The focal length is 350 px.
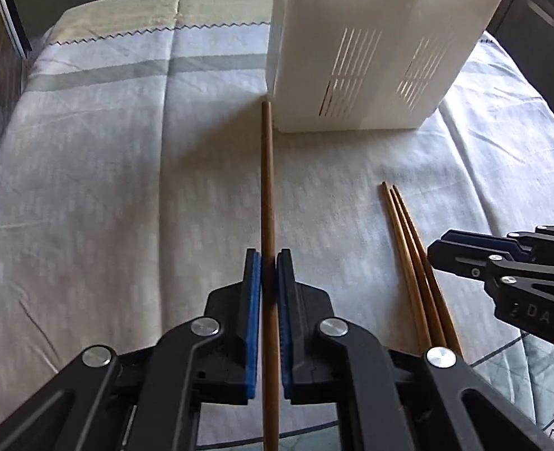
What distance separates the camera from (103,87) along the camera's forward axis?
24.8cm

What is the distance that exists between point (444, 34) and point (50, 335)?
29.9 centimetres

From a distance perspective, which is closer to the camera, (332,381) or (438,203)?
(332,381)

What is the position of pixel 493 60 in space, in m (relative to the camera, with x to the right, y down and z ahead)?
(0.290, -0.204, 0.351)

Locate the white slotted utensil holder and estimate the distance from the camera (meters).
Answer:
(381, 33), 0.169 meters

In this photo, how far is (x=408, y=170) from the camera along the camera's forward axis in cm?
24.7

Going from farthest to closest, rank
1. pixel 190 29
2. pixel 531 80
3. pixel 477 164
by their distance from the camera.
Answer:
pixel 531 80
pixel 190 29
pixel 477 164

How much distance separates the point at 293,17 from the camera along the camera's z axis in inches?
6.17

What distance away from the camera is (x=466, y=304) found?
206 mm

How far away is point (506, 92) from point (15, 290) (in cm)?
50.4

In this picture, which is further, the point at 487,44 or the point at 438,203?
the point at 487,44

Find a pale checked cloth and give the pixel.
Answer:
(102, 145)

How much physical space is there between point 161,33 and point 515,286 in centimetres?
34.8

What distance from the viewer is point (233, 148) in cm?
23.6

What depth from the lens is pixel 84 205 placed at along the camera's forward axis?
0.662 ft

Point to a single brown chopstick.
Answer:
[268, 173]

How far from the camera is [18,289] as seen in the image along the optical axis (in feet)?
0.560

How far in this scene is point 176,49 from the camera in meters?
0.278

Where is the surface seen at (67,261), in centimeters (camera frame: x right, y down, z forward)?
(-12.8, 2.7, 18.5)

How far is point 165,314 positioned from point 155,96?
0.558 ft
